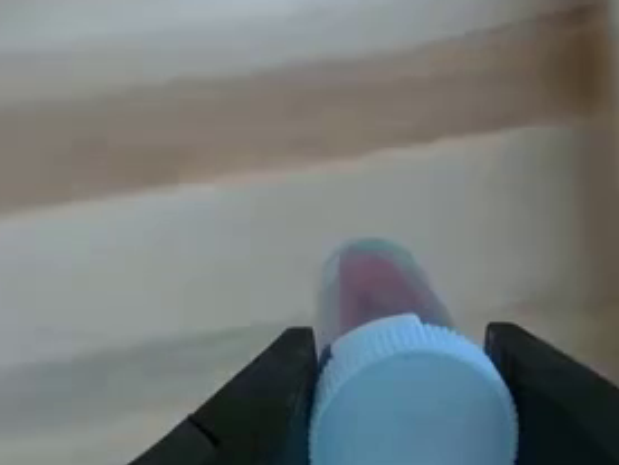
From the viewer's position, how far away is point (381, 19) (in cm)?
19.4

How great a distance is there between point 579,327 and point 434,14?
9.9 centimetres

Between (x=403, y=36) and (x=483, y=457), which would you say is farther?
(x=403, y=36)

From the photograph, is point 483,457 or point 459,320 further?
point 459,320

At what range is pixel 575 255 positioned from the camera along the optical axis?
0.677ft

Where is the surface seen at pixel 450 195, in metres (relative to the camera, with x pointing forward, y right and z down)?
(0.203, 0.040, -0.010)

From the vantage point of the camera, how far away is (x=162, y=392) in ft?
0.701

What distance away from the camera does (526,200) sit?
0.204 m

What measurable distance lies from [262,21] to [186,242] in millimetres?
64

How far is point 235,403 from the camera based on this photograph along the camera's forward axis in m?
0.079

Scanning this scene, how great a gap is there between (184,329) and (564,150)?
119 mm

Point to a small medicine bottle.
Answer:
(376, 291)

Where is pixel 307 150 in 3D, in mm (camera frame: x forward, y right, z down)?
(201, 0, -23)

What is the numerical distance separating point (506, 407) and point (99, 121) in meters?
0.148

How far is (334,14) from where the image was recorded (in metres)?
0.194

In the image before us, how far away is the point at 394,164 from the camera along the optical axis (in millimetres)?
202

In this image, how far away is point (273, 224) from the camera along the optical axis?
205mm
